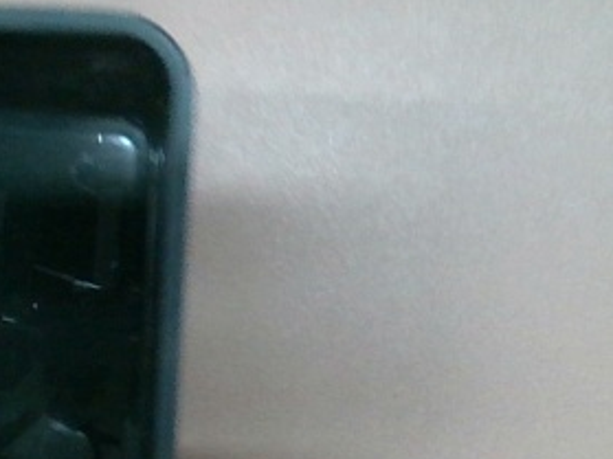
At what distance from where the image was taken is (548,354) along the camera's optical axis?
27.4 centimetres

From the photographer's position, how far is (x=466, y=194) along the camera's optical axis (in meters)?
0.268

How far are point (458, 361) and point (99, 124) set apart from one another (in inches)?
5.18

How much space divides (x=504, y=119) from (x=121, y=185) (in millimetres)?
115

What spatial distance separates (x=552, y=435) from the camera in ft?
0.905

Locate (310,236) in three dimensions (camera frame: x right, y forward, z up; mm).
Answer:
(1, 262, -2)

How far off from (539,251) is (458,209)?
0.028 metres

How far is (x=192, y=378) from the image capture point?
26.0 centimetres

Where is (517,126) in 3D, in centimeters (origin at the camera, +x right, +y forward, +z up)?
(6.1, 26.8, 3.0)

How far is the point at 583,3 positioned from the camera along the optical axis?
26.8 cm

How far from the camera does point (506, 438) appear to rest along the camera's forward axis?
10.79 inches

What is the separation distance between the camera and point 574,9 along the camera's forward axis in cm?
26.8

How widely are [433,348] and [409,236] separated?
0.117 feet

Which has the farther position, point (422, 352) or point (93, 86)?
point (422, 352)

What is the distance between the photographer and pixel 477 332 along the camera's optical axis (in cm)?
27.1

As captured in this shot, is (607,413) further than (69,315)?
Yes

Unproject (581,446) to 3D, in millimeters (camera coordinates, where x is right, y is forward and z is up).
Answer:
(85, 277, -69)

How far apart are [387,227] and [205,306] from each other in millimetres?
60

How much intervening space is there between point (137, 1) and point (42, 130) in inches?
1.85

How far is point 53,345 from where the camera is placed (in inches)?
10.06
